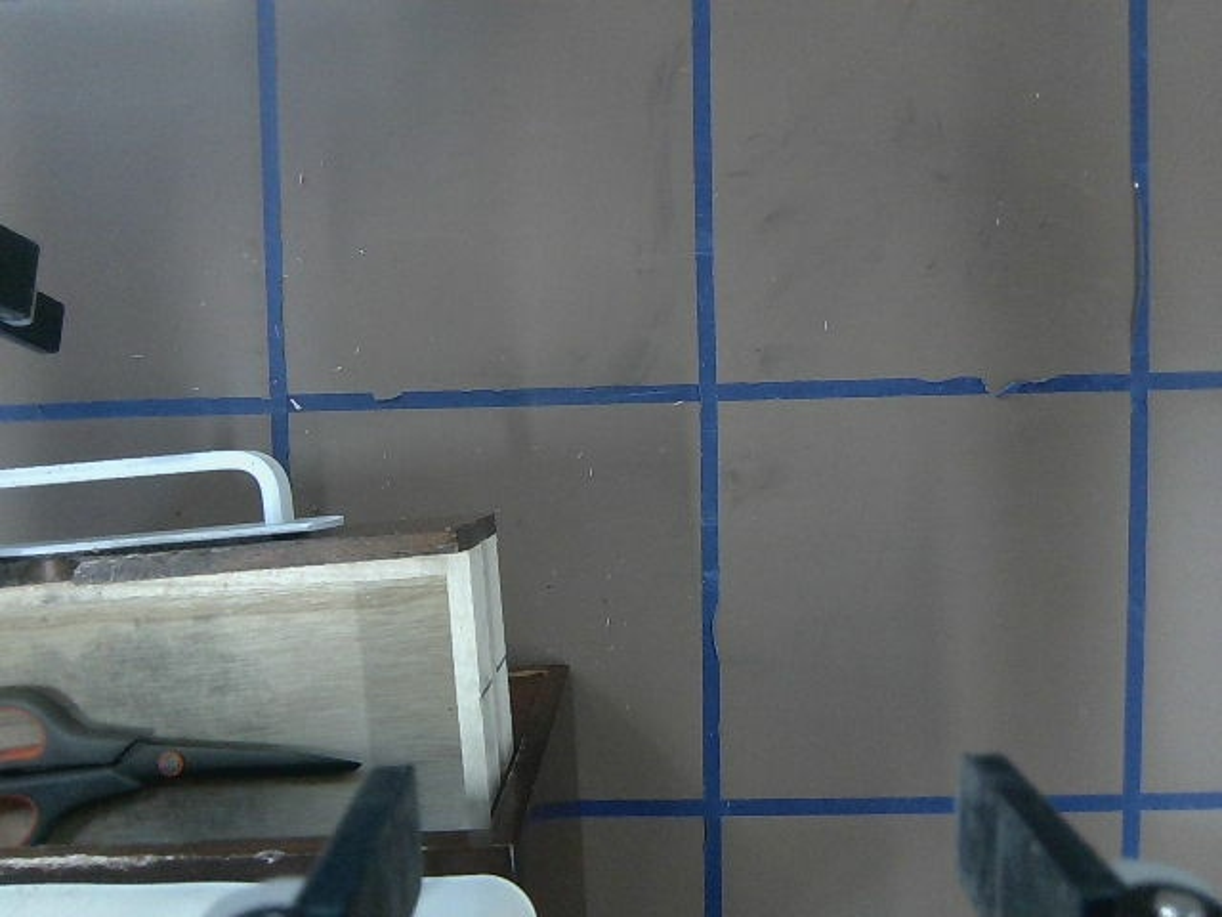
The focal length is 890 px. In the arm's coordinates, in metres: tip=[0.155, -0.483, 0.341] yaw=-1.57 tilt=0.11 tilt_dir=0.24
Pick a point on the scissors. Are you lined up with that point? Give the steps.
Scissors: pixel (65, 763)
Spot straight below the gripper: (659, 566)
Gap right in the picture ~ -0.264 m
Gap up in the picture ~ -0.069 m
Picture right, in the arm's axes = (cos(yaw), sin(yaw)) = (cos(-1.57), sin(-1.57)) = (0.001, -1.000)
Picture up, in the arm's axes = (-sin(yaw), cos(yaw)) = (1.000, 0.001)
Move = gap right * picture right + gap up * picture up = -0.264 * (0.001, -1.000) + (-0.069) * (1.000, 0.001) = (-0.069, 0.264) m
New position = tip + move = (0.155, -0.483) + (-0.069, 0.264) = (0.086, -0.219) m
Length of the move = sqrt((-0.069)**2 + 0.264**2) = 0.273 m
Lined up (within 0.02 m)? 0.273 >= 0.02, so no
